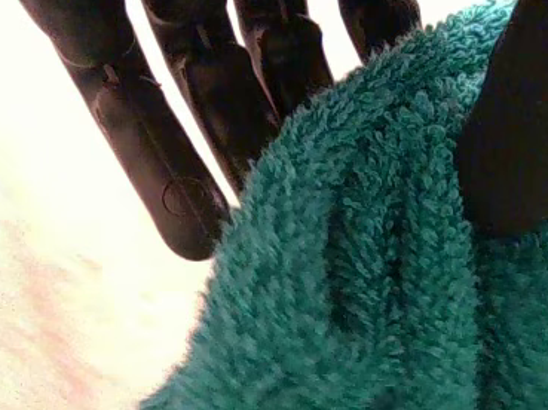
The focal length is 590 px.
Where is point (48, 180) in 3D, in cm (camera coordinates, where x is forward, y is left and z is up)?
(62.5, 22.4, 2.3)

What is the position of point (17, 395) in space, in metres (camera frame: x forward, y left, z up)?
(0.547, 0.230, -0.173)

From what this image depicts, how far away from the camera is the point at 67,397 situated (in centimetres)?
56.2

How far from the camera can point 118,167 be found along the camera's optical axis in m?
0.660

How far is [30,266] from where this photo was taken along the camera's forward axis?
58.9cm

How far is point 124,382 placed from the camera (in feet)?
1.921

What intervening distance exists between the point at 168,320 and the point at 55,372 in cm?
11.6

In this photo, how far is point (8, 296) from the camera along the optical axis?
57.3cm

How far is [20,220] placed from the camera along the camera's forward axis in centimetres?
60.0

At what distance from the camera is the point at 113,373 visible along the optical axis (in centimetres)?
58.5

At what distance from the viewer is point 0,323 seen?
56.2cm

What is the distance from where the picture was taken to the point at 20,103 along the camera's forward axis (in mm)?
640

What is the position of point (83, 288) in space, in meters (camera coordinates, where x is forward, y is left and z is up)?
(0.602, 0.186, -0.084)
